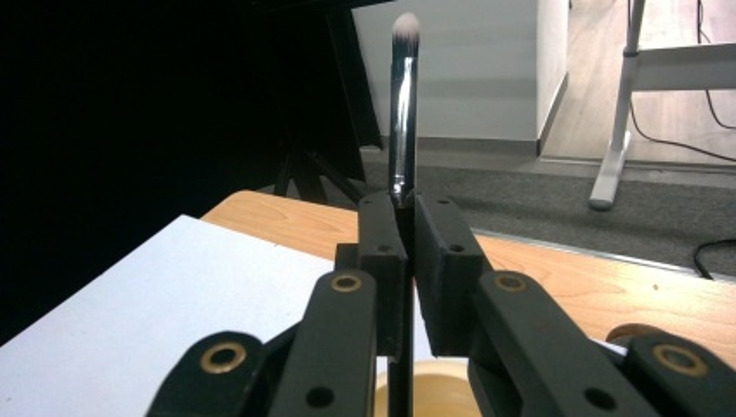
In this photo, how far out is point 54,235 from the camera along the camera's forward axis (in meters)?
0.784

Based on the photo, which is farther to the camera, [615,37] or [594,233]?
[615,37]

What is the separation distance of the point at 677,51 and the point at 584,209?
56.5cm

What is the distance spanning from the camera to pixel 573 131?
5.593 feet

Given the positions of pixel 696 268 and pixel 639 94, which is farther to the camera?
pixel 639 94

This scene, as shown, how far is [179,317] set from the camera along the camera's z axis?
1.203 ft

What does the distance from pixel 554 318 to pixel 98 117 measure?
998 mm

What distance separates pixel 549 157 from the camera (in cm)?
158.6

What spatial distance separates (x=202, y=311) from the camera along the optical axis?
0.367 meters

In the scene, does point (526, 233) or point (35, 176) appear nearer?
point (35, 176)

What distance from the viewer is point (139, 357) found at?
338mm

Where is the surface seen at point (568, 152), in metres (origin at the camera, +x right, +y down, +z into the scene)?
(0.848, -0.236, 1.584)

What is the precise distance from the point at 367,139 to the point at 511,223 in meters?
0.929

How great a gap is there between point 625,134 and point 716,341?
1492mm

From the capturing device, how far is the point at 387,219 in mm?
90

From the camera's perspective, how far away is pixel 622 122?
1358mm

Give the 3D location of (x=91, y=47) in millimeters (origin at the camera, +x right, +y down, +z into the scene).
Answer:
(-576, -334, 780)
